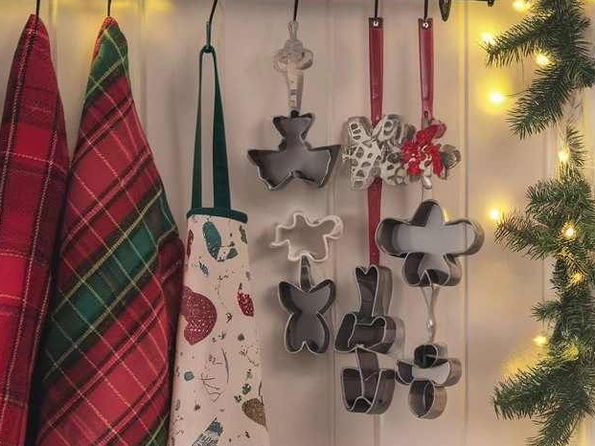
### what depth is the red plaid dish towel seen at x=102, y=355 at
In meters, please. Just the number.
1.72

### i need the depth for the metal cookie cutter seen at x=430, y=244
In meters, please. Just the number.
1.77

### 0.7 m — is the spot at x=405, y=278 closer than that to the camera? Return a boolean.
false

